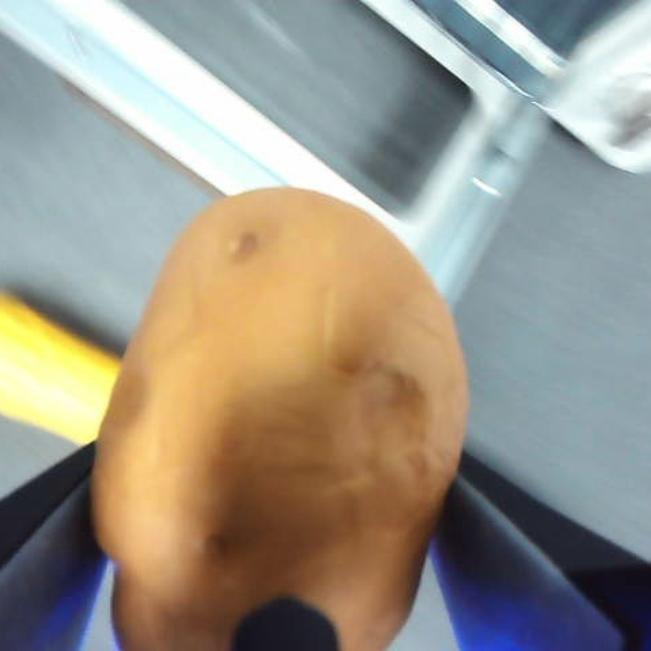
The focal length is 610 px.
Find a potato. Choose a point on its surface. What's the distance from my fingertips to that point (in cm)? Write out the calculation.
Where the fingertips would meet: pixel (277, 441), depth ≈ 13.4 cm
Potato: pixel (281, 440), depth ≈ 7.9 cm
Forward = object depth - fingertip depth = 7.9 - 13.4 = -5.5 cm
Right of the fingertips ≈ 0.1 cm
Down from the fingertips ≈ -1.1 cm
Distance = √(forward² + right² + down²) = √((-5.5)² + 0.1² + (-1.1)²) = 5.6 cm
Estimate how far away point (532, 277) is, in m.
0.373
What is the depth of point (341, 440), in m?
0.080
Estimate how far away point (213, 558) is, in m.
0.079
